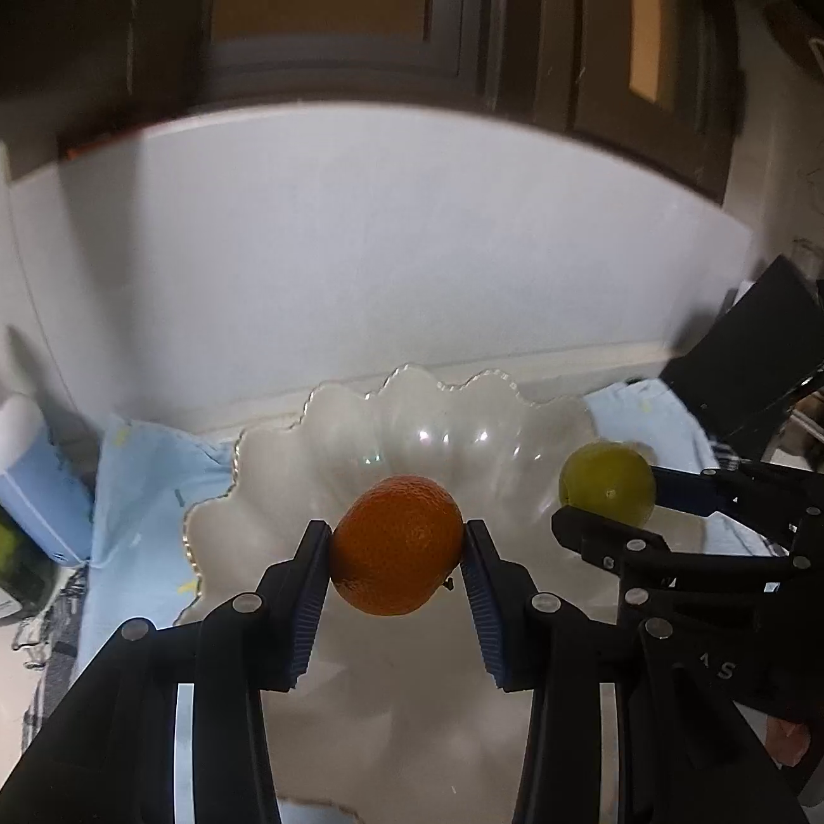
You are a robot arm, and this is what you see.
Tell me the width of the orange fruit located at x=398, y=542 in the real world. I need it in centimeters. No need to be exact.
The orange fruit located at x=398, y=542 is approximately 3 centimeters in width.
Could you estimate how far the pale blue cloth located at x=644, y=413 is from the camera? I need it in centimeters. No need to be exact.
The distance from the camera to the pale blue cloth located at x=644, y=413 is 33 centimeters.
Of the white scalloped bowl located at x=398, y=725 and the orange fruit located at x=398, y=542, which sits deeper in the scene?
When the white scalloped bowl located at x=398, y=725 and the orange fruit located at x=398, y=542 are compared by camera distance, the farther is the white scalloped bowl.
